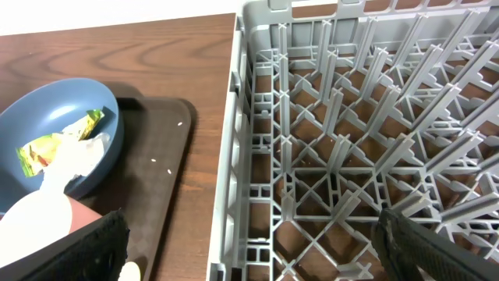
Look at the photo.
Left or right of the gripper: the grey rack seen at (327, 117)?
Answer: Right.
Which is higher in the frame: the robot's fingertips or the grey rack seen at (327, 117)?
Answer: The grey rack seen at (327, 117).
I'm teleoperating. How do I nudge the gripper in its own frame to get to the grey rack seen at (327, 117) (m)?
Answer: 0.091 meters right, then 0.026 meters down, then 0.203 meters forward.
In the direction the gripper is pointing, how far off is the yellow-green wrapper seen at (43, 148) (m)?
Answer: 0.231 meters.
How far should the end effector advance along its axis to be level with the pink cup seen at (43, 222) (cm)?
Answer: 10.0 centimeters.
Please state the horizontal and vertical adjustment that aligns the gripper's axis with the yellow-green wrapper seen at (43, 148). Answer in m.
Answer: 0.279 meters left, then 0.082 meters down.
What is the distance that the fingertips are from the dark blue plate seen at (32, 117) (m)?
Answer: 0.438 meters.
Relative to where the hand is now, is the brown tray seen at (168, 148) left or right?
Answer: Left.
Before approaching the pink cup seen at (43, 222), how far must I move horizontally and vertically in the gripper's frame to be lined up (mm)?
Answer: 183 millimeters left, then 90 millimeters down.
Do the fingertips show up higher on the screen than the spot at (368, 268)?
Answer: Yes.
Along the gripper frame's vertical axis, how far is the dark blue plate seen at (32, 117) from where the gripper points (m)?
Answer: 0.056 meters down.
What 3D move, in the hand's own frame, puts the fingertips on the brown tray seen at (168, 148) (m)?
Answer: 0.111 meters left, then 0.087 meters down, then 0.242 meters forward.
